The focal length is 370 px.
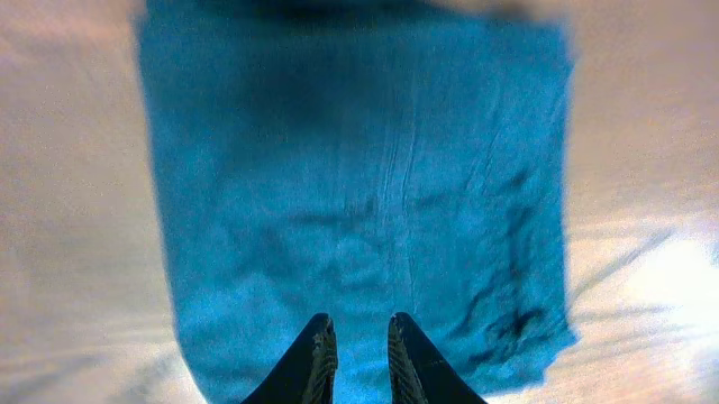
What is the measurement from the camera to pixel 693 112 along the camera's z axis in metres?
0.27

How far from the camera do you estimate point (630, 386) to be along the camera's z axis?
29.7cm

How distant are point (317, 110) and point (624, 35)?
22.1cm

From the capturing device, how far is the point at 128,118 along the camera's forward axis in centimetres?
20.9

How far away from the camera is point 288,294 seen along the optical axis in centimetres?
23.9

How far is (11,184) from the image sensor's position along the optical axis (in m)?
0.20

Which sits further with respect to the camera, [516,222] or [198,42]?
[516,222]

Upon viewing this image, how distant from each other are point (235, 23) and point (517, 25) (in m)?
0.18

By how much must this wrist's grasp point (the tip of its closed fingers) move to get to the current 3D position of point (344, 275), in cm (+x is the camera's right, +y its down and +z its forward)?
(-1.1, 1.5, 14.8)

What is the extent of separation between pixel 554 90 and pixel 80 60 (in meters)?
0.29

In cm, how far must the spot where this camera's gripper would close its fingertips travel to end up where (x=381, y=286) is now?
15.6

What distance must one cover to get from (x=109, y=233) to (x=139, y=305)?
0.157 ft

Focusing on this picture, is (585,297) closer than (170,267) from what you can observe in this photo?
No

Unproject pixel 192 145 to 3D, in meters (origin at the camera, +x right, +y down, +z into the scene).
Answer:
(-0.101, -0.034, 0.217)

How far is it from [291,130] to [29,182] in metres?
0.15

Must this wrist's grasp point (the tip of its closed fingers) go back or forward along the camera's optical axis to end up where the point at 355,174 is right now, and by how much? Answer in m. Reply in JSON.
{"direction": "forward", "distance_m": 0.140}

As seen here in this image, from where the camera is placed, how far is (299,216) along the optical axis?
233 mm

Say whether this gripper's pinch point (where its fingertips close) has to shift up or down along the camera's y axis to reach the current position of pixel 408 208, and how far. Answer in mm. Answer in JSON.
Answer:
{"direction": "up", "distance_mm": 30}

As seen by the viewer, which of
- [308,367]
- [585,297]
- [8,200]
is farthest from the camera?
[585,297]

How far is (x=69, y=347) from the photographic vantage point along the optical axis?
0.726ft

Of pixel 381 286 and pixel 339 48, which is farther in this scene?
pixel 381 286

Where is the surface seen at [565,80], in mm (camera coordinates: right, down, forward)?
(140, -85, 250)

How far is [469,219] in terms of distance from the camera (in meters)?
0.25

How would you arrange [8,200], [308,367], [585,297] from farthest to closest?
[585,297] > [8,200] > [308,367]

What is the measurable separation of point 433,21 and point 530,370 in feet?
0.86

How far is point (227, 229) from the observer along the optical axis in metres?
0.23

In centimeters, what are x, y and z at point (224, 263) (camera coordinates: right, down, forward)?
(-8.7, 3.8, 23.0)
